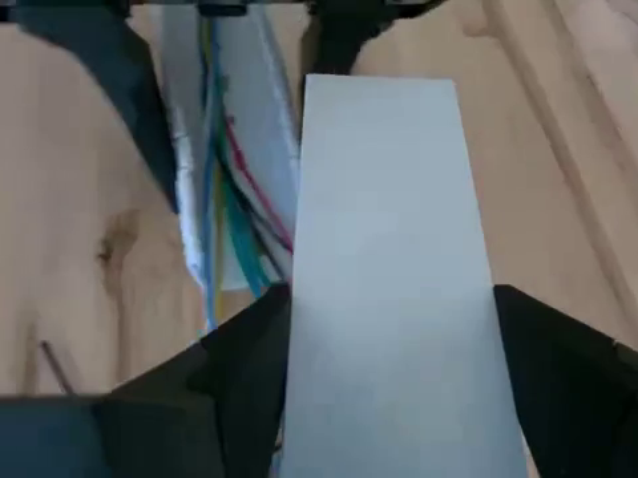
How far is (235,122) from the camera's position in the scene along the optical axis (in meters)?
0.17

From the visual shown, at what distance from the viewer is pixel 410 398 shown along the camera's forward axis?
0.08 m

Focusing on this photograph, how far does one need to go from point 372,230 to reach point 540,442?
58 mm

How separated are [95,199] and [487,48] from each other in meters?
0.25

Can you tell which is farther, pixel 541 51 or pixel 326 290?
pixel 541 51

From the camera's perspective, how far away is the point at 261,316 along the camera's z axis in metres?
0.09

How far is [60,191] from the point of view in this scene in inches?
8.00

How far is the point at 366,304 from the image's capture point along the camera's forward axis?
9.5 cm

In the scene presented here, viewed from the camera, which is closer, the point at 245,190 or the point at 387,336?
the point at 387,336

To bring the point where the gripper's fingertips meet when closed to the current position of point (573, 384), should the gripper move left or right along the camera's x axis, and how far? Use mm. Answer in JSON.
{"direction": "right", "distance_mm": 25}

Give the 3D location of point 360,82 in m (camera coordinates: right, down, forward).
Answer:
(0.013, -0.048, 0.134)

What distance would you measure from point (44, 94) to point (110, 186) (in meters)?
0.06

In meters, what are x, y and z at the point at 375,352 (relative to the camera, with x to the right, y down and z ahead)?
(0.012, 0.024, 0.089)

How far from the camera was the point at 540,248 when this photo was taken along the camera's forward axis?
0.717 ft

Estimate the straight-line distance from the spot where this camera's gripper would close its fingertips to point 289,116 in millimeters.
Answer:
91

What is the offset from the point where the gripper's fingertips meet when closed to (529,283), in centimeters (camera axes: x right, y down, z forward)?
(8.7, 0.4, 10.2)

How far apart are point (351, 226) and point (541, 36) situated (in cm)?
26.9

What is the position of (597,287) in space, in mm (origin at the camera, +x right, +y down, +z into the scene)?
(144, 25, 213)

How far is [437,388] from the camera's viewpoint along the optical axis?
0.278ft

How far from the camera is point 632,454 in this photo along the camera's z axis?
0.191ft

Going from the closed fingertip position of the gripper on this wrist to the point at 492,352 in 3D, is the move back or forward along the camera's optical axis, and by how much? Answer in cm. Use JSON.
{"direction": "back", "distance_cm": 1.9}

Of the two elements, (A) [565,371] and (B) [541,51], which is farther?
(B) [541,51]

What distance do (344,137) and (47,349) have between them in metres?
0.14

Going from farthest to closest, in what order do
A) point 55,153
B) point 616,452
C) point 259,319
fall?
point 55,153
point 259,319
point 616,452

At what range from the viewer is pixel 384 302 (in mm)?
95

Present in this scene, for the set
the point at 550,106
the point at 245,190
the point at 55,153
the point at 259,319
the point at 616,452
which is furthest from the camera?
the point at 550,106

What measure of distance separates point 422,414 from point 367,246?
0.04m
